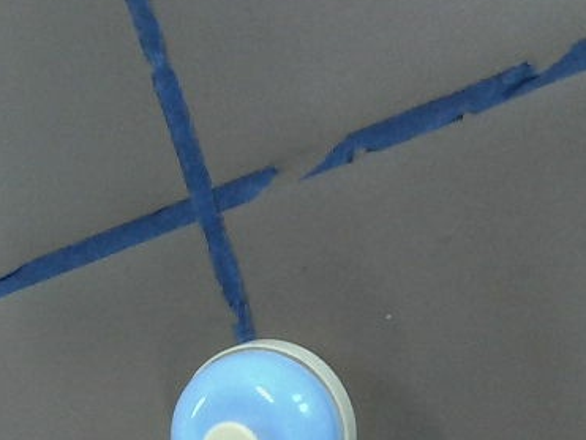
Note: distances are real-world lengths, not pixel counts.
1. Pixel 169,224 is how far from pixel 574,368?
6.1 inches
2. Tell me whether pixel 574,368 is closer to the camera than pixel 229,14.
yes
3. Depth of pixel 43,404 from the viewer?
11.6 inches
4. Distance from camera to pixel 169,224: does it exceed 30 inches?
no
